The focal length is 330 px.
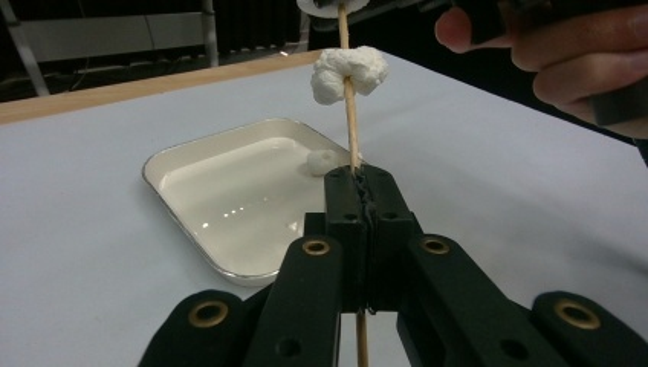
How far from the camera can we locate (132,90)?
42.5 centimetres

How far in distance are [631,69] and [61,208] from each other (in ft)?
1.10

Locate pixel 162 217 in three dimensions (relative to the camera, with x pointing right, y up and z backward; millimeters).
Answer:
(-114, -24, -233)

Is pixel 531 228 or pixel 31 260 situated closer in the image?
pixel 31 260

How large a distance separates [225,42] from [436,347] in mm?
2469

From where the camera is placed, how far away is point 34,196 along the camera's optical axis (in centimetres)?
23.6

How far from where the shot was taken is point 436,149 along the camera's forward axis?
0.35 meters

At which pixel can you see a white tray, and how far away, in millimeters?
[230, 222], 235 millimeters

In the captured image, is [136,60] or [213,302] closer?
[213,302]

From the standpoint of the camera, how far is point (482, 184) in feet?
1.01

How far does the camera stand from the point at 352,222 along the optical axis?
0.08m

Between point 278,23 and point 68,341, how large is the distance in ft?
8.45

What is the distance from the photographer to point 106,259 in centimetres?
20.2

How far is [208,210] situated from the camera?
0.24 m

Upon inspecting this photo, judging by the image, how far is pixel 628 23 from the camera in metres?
0.14

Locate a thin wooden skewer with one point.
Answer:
(350,115)

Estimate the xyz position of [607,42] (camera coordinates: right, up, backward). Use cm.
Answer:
(12.4, 6.2, -14.4)

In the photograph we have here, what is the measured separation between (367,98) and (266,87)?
5.16 inches

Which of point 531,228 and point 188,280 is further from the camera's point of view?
point 531,228
